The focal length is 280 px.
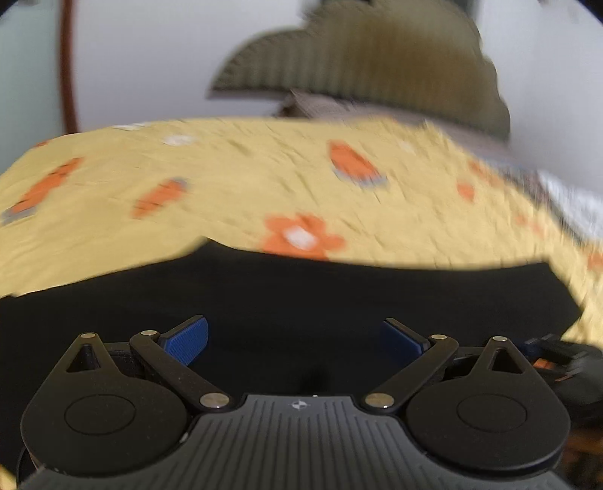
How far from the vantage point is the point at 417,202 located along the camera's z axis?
0.425m

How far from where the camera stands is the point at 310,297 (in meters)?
0.247

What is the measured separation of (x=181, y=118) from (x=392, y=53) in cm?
110.3

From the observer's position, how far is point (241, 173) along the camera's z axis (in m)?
0.413

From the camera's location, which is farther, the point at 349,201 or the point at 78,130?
the point at 78,130

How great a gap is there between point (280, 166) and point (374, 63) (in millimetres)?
1143

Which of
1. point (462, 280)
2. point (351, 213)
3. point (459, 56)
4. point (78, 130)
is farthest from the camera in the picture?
point (459, 56)

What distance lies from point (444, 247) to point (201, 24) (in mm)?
1308

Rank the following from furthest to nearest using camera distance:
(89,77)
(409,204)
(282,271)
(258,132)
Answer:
(89,77) > (258,132) > (409,204) > (282,271)

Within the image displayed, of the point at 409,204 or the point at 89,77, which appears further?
the point at 89,77

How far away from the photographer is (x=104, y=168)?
0.384m

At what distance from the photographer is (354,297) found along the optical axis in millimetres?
254

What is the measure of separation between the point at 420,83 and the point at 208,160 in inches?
55.42

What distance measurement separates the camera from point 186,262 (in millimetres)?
241

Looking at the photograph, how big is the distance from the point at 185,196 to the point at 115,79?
1183mm

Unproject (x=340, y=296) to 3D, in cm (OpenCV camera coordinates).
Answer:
(3.7, 3.6, 25.2)

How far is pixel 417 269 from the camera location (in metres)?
0.295

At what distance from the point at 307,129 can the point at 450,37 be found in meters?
1.331

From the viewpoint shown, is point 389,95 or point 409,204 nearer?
point 409,204

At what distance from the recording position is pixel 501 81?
1300mm

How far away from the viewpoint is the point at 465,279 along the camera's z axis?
11.64 inches

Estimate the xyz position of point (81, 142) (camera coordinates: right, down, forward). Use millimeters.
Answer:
(-496, -261, 469)

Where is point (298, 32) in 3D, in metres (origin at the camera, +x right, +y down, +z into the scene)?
(-0.001, -1.009, 0.983)
